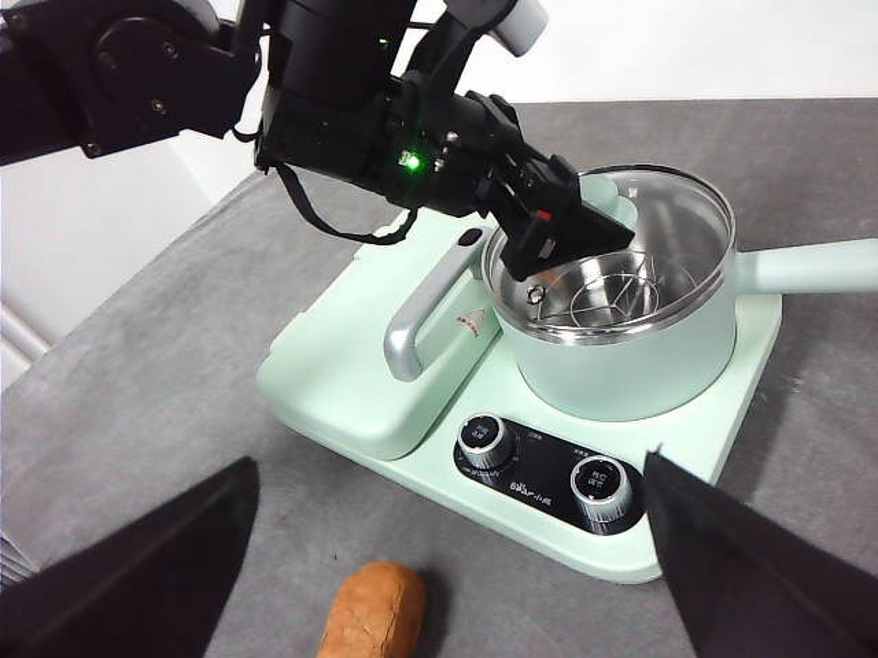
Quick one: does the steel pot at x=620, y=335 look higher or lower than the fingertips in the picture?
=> higher
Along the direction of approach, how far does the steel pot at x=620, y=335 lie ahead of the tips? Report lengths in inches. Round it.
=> 8 inches
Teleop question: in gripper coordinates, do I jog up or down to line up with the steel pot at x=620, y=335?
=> down
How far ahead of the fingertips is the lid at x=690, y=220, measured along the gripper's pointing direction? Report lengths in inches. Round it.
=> 11 inches
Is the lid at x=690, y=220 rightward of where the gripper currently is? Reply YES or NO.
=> YES
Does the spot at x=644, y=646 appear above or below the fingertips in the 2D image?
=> below
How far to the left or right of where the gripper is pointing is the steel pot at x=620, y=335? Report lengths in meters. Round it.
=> 0.09 meters to the right
